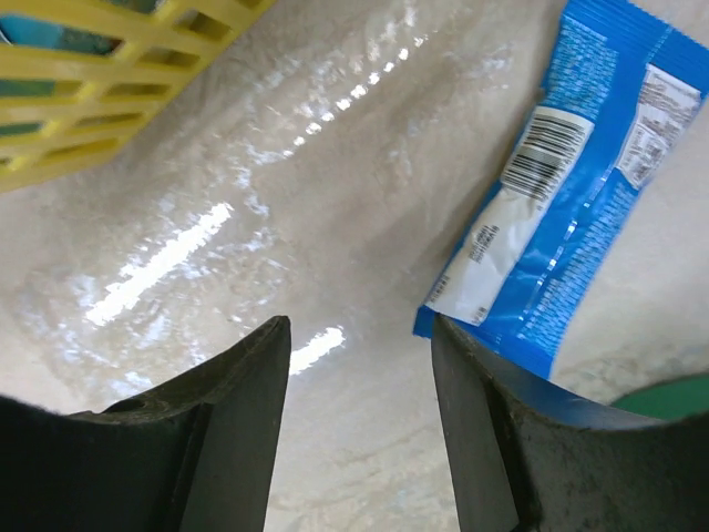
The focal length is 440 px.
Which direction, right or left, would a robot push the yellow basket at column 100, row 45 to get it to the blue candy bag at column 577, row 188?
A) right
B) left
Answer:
A
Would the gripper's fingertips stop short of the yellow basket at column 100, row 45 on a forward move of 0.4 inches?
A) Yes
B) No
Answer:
A
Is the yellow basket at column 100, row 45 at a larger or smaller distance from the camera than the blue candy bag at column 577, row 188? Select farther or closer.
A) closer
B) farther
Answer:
A
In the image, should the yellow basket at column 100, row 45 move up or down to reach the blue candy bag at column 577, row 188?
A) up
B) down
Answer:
B
